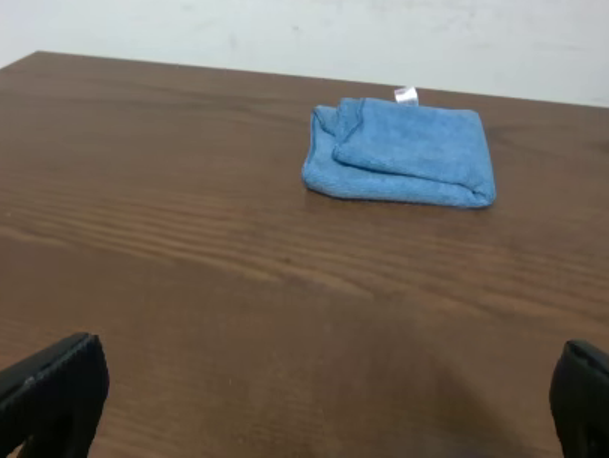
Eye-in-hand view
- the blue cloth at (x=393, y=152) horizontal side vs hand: right
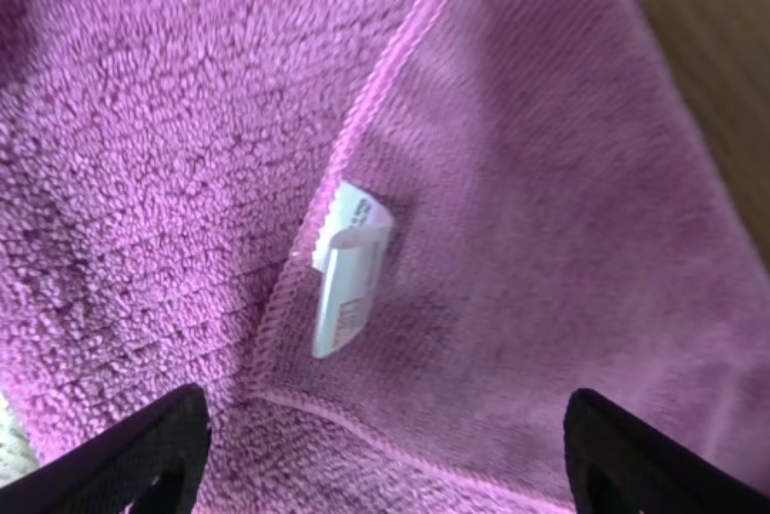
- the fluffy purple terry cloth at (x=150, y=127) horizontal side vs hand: left
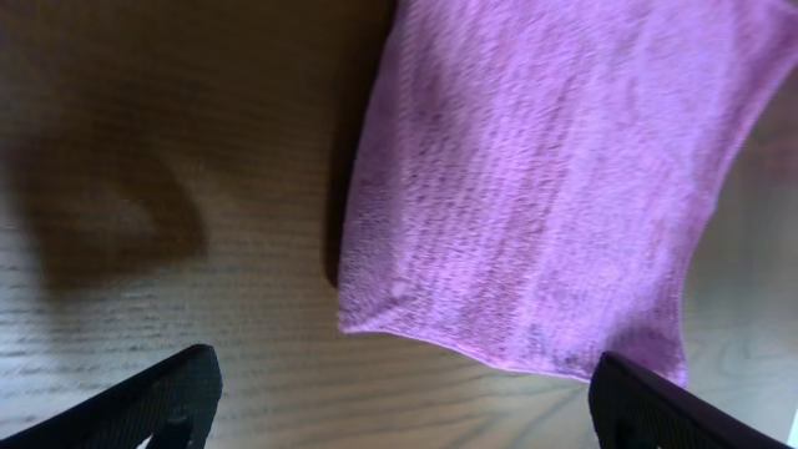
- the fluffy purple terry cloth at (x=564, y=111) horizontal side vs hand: right
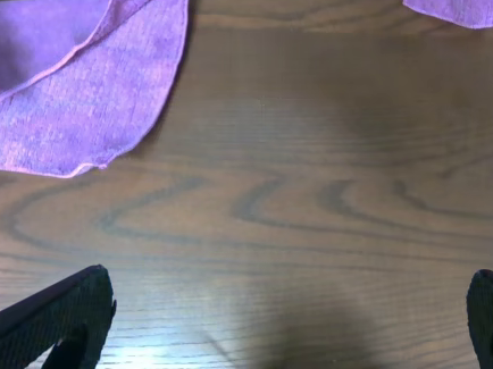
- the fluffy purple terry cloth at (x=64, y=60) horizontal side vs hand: left
